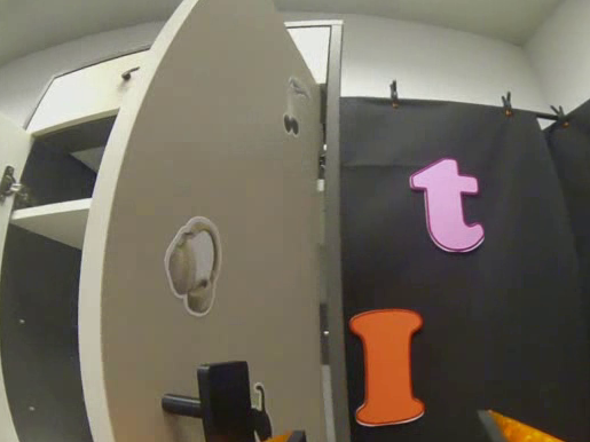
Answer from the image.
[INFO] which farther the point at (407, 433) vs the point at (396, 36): The point at (396, 36)
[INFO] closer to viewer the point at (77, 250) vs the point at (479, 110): The point at (77, 250)
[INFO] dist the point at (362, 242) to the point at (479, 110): 0.623 metres
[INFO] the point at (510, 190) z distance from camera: 0.869 metres
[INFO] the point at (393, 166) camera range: 0.934 metres
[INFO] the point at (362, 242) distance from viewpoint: 0.865 metres
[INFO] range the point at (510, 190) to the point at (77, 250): 1.062 metres
